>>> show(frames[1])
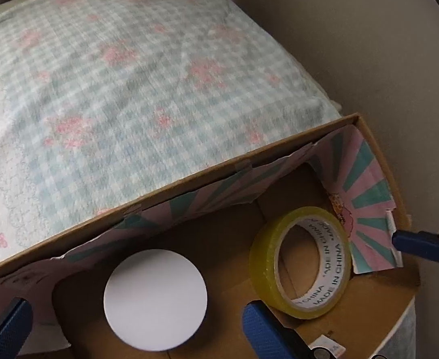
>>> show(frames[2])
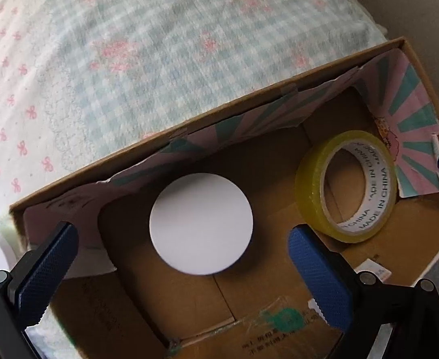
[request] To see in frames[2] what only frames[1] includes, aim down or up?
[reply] up
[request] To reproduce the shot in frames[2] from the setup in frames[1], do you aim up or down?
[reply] down
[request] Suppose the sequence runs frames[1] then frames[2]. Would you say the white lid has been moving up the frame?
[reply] yes
